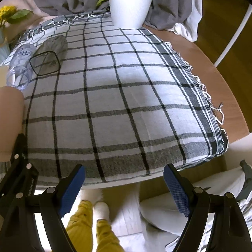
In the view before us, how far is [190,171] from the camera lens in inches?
34.92

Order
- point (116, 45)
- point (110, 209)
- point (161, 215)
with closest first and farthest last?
point (116, 45), point (161, 215), point (110, 209)

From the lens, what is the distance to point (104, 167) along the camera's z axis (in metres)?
0.149

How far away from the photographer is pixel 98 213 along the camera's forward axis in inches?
27.13

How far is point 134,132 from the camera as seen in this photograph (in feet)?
0.560

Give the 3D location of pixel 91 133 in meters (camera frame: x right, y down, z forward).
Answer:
(-0.049, 0.010, 0.165)

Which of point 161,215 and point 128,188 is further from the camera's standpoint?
point 128,188

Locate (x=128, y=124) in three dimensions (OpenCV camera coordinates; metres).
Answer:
(0.004, -0.003, 0.175)

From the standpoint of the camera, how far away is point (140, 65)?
230mm

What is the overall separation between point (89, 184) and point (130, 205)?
83.7 centimetres

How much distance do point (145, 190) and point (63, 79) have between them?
0.900 meters

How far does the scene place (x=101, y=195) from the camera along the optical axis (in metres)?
0.797

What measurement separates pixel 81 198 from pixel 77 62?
878mm

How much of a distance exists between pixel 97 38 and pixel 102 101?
0.235m

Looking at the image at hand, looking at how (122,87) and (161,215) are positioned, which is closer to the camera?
(122,87)

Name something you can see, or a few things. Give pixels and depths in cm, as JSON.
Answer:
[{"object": "desk", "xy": [211, 77], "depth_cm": 26.5}]

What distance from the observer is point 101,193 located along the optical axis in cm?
80.0

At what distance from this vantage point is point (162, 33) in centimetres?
34.1
